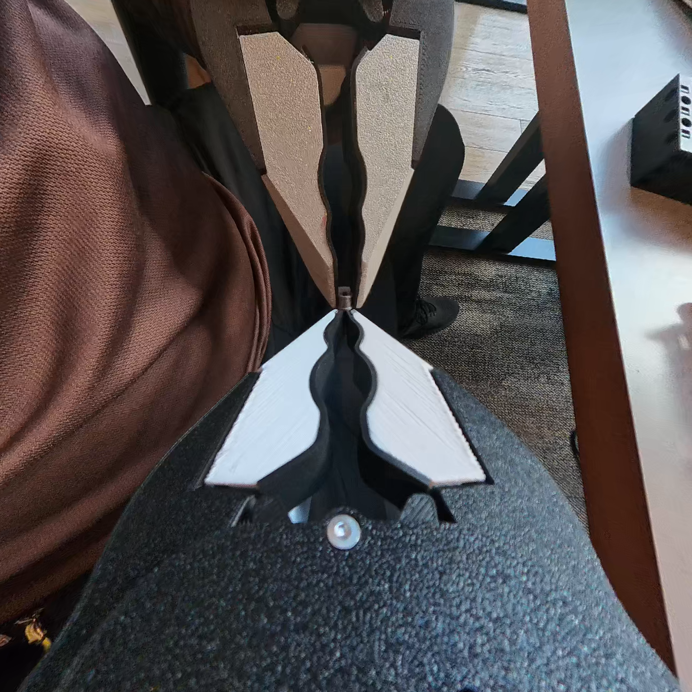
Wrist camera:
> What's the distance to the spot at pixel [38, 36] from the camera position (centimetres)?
Estimated at 11.0 centimetres.
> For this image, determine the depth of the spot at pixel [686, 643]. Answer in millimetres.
I'd say 115 millimetres.
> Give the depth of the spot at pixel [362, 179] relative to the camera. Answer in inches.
About 4.8 inches.
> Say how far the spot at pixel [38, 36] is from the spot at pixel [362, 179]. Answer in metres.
0.132 metres or so.
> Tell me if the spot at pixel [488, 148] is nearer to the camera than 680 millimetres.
No.
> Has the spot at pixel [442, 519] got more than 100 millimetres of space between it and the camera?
No.
